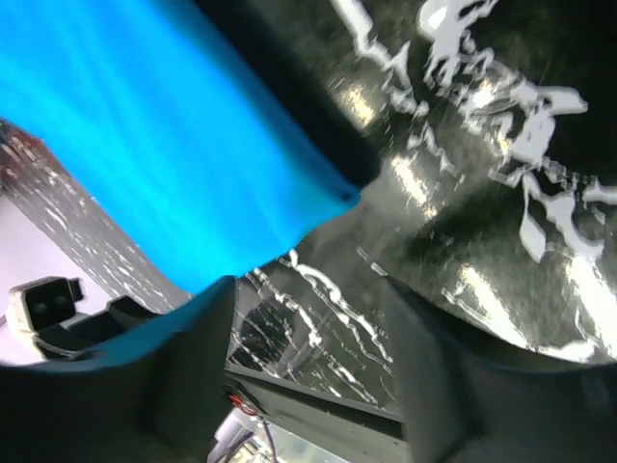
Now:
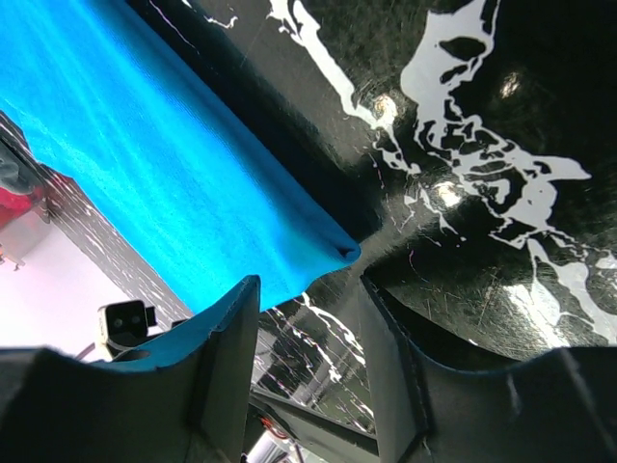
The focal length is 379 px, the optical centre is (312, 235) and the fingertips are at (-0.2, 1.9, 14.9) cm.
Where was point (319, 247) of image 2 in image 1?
[319, 194]
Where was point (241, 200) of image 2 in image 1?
[239, 147]
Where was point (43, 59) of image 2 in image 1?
out of view
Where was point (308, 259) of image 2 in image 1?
[304, 210]
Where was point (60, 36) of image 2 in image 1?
out of view
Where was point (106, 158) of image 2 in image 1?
[89, 110]
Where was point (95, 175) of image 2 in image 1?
[73, 131]
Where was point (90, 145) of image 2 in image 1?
[71, 96]
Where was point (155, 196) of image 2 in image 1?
[143, 149]
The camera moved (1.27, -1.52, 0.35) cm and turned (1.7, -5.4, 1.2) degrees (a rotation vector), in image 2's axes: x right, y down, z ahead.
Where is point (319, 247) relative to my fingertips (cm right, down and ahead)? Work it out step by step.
Match in image 1: (319, 194)
Lens distortion: small
Without the rotation = (319, 194) rotated by (-1.7, 5.4, -1.2) degrees = (354, 205)
Parallax in y = 205 − 247 = -42 px
Pixels from centre = 205 − 235 = -30 px
Depth = (focal length × move down − pixels from centre × move ahead) ÷ parallax = (379 × (-1.52) − (-30) × 0.35) ÷ (-42) = (-576.08 − (-10.5)) ÷ (-42) = -565.58 ÷ (-42) = 13.5 cm
Right of the camera = (x − centre x) × depth ÷ focal length = (319 − 312) × 13.5 ÷ 379 = 0.2 cm
Down from the camera = (y − centre y) × depth ÷ focal length = (247 − 235) × 13.5 ÷ 379 = 0.4 cm
Offset = (right, down, depth) − fingertips = (0.2, 0.4, 13.5) − (-0.2, 1.9, 14.9) = (0.4, -1.5, -1.4) cm
Between the fingers? no
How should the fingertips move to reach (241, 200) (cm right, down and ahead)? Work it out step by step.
Match in image 1: (239, 147)
Lens distortion: small
Without the rotation = (239, 147) rotated by (-1.7, 5.4, -1.2) degrees = (274, 161)
Parallax in y = 161 − 200 = -39 px
Pixels from centre = 161 − 235 = -74 px
Depth = (focal length × move down − pixels from centre × move ahead) ÷ parallax = (379 × (-1.52) − (-74) × 0.35) ÷ (-39) = (-576.08 − (-25.9)) ÷ (-39) = -550.18 ÷ (-39) = 14.1 cm
Right of the camera = (x − centre x) × depth ÷ focal length = (241 − 312) × 14.1 ÷ 379 = -2.6 cm
Down from the camera = (y − centre y) × depth ÷ focal length = (200 − 235) × 14.1 ÷ 379 = -1.3 cm
Offset = (right, down, depth) − fingertips = (-2.6, -1.3, 14.1) − (-0.2, 1.9, 14.9) = (-2.4, -3.2, -0.8) cm
Between the fingers? no
